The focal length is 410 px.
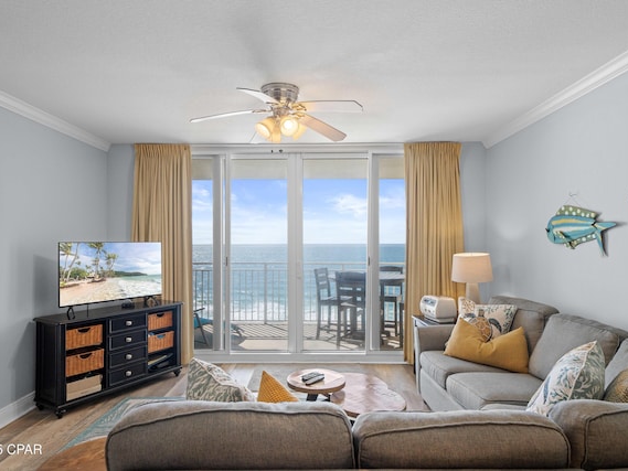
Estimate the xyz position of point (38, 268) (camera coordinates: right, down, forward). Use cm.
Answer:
(-240, 29, 358)

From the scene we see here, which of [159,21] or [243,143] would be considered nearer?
[159,21]

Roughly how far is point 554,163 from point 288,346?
3.35 metres

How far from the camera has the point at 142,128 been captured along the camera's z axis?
408 centimetres

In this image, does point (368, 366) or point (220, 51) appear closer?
point (220, 51)

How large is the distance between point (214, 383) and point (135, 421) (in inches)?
14.4

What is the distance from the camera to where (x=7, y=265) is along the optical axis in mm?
3242

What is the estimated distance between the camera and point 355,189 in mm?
4904

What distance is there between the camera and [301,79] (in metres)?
2.82

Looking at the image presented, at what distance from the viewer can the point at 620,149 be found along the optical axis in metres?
2.63

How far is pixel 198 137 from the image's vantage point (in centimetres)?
443

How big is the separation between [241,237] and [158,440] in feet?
12.7

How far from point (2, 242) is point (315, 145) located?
307 cm

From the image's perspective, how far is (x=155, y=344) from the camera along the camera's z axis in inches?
163

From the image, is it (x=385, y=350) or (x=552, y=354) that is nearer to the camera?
(x=552, y=354)

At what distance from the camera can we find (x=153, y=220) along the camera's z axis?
468cm

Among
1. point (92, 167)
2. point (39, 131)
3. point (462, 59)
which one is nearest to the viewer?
point (462, 59)

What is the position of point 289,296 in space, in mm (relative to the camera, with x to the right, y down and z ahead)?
(-285, 714, 4841)

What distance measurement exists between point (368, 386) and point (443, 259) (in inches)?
87.5

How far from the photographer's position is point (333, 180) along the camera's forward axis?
193 inches

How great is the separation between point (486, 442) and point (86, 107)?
12.1ft

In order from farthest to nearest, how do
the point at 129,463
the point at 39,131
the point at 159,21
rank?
the point at 39,131
the point at 159,21
the point at 129,463

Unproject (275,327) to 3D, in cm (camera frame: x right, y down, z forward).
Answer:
(-48, 114, 510)
